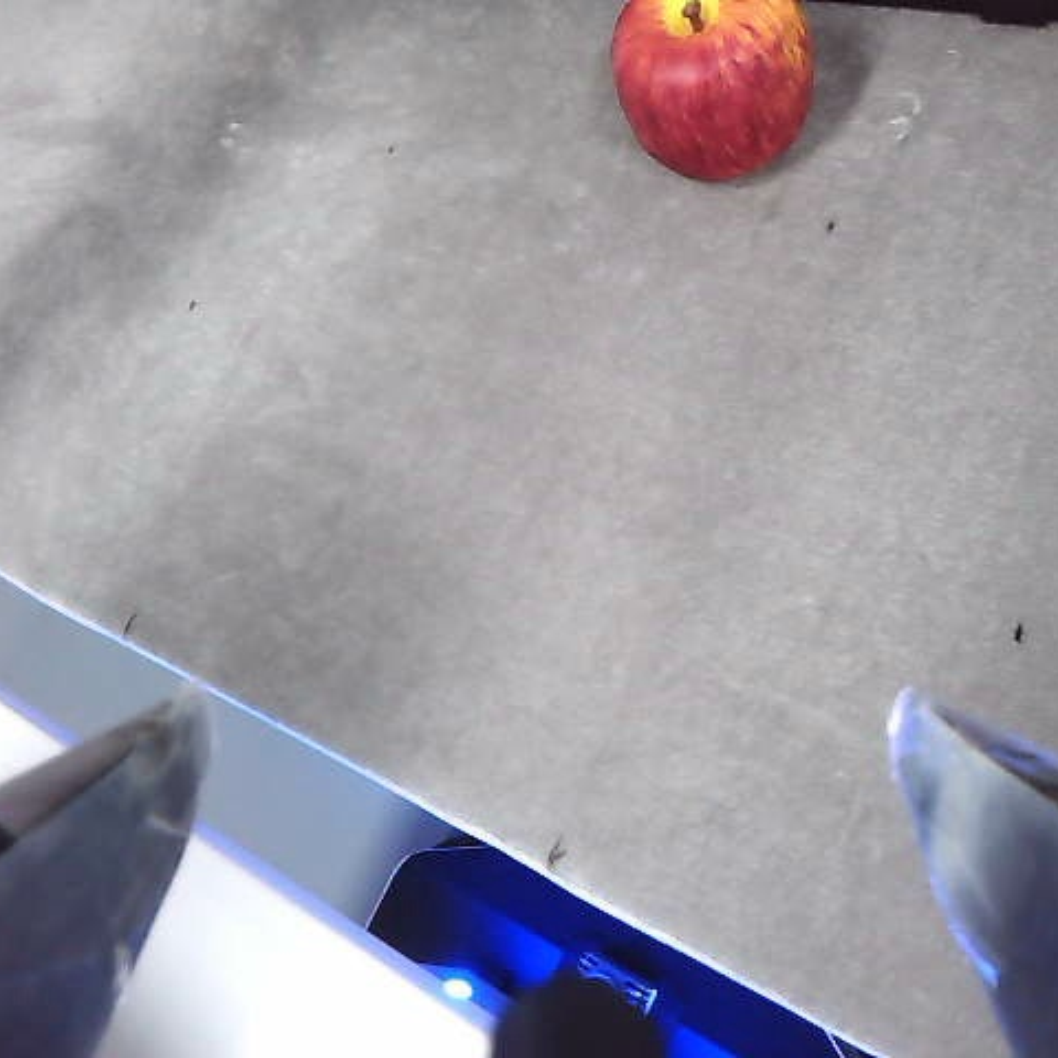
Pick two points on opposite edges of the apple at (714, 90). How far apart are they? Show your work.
Actual span ≈ 7.1 cm
Edge pixels: (618, 90), (812, 90)
Span in the image = 812 - 618 = 194 px
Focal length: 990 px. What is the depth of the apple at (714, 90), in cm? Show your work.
Depth = focal length * actual span / span in the image = 990 * 7.1 / 194 = 36.2 cm
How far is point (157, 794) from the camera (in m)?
0.113
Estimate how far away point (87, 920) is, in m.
0.101
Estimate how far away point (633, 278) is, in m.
0.397
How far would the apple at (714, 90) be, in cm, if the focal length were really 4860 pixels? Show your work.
Depth = focal length * actual span / span in the image = 4860 * 7.1 / 194 = 177.9 cm
